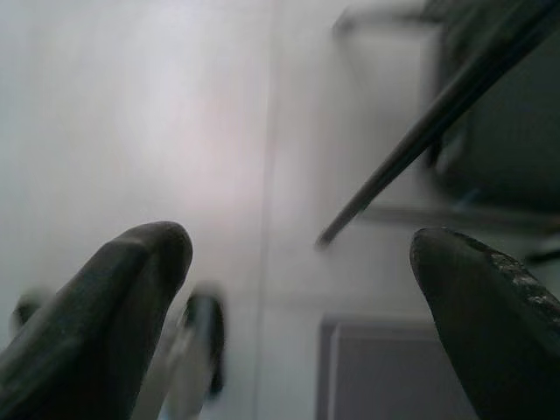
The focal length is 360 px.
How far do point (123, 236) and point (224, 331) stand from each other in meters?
0.585

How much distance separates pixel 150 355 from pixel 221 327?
54.6 cm

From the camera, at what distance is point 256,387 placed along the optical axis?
2.053 ft

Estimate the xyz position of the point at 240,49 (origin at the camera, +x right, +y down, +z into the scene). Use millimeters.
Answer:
(-75, -294, 665)

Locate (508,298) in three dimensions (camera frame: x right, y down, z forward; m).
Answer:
(0.042, 0.017, 0.064)

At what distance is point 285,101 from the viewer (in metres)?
0.660

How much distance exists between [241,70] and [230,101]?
0.062 m

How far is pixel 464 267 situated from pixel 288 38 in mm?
676

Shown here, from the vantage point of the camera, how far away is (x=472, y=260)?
0.248 feet

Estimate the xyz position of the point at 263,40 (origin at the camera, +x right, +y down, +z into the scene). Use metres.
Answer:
(-0.031, -0.312, 0.667)

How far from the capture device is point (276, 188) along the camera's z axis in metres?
0.650

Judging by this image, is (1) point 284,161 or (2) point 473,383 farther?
(1) point 284,161

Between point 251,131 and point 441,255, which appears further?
point 251,131

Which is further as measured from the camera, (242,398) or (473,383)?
(242,398)

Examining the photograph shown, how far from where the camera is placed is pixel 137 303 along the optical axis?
7.1cm

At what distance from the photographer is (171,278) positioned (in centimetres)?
9.3

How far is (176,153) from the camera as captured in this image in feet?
2.118

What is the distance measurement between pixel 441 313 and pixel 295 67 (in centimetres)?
64.2

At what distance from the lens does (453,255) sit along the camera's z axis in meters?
0.082

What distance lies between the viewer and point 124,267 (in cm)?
6.9
